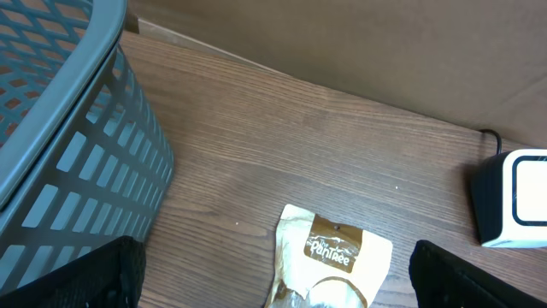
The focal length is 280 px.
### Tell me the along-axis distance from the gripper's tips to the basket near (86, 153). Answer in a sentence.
The forward offset of the basket near (86, 153) from the gripper's fingertips along the tool axis is 9.7 centimetres.

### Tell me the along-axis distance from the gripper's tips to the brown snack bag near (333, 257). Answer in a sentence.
The forward offset of the brown snack bag near (333, 257) from the gripper's fingertips along the tool axis is 19.2 centimetres.

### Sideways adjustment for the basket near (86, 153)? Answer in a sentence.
For the fingers to line up with the basket near (86, 153), the hand should shift 12.7 centimetres to the left.

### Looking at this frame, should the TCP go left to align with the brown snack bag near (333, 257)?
no

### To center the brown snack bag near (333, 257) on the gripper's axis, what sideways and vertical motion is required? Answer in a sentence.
To center the brown snack bag near (333, 257) on the tool axis, the gripper moves 7.6 centimetres to the right and 20.3 centimetres down.

